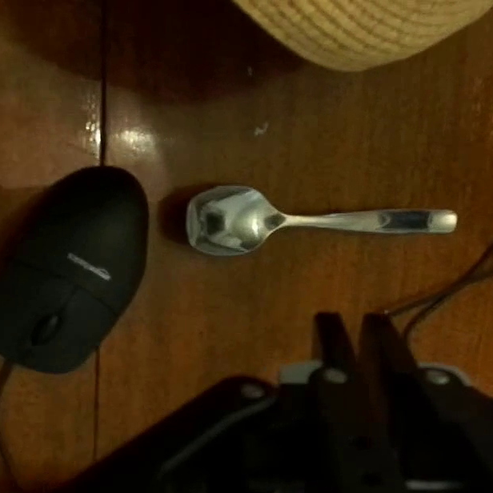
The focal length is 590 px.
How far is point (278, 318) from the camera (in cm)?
36.5
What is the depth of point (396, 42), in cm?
23.7
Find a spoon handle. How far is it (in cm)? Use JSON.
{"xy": [378, 221], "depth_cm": 36.6}
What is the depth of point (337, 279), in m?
0.38
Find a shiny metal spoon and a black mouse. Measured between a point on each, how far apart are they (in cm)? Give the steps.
Shiny metal spoon: pixel (235, 218), depth ≈ 30.6 cm
Black mouse: pixel (61, 289), depth ≈ 27.1 cm
Offset across the image ≈ 8.8 cm
Depth offset = 30.6 − 27.1 = 3.5 cm
Total distance = √(offset across the image² + depth offset²) = √(8.8² + 3.5²) = 9.5 cm
